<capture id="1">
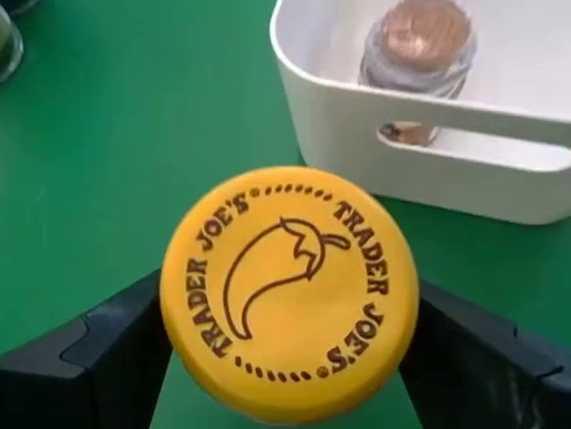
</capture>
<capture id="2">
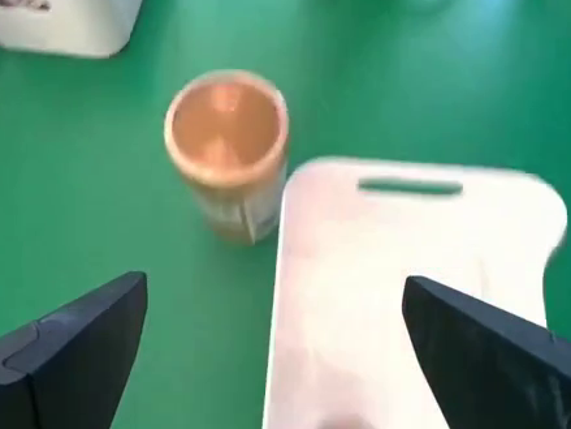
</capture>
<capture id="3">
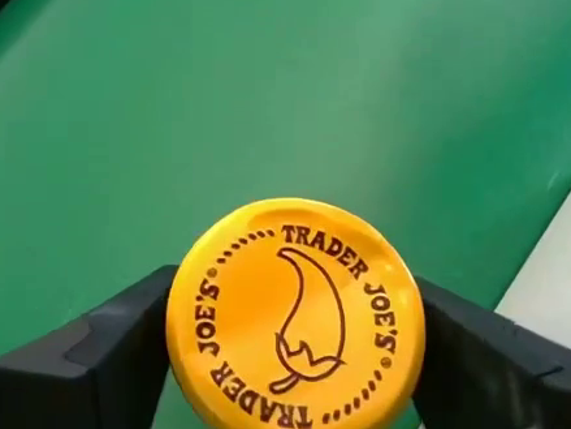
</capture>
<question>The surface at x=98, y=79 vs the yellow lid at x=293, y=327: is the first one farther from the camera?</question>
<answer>Yep.</answer>
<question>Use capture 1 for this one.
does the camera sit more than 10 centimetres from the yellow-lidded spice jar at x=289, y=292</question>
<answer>Nope.</answer>
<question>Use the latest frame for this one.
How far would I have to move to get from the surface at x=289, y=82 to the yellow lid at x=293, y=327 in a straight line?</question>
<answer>The 3D distance between the surface at x=289, y=82 and the yellow lid at x=293, y=327 comes to 16.4 centimetres.</answer>
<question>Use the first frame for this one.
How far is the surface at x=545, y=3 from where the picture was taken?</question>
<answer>The surface at x=545, y=3 has a depth from the camera of 23.3 centimetres.</answer>
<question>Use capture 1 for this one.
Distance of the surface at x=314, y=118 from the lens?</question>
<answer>Looking through the camera, the surface at x=314, y=118 is about 14.8 centimetres away.</answer>
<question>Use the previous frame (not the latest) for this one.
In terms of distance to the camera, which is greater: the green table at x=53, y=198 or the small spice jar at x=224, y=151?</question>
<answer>Comparing the small spice jar at x=224, y=151 and the green table at x=53, y=198, the more distant object is the green table.</answer>
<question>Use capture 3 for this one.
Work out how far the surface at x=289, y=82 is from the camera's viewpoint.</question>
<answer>The surface at x=289, y=82 lies at roughly 21.6 centimetres from the camera.</answer>
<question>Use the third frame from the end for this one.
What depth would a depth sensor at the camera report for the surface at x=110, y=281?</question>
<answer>The surface at x=110, y=281 is at a depth of 19.1 centimetres.</answer>
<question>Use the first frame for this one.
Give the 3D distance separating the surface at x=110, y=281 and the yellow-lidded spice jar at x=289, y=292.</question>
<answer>The vector from the surface at x=110, y=281 to the yellow-lidded spice jar at x=289, y=292 has a length of 14.4 centimetres.</answer>
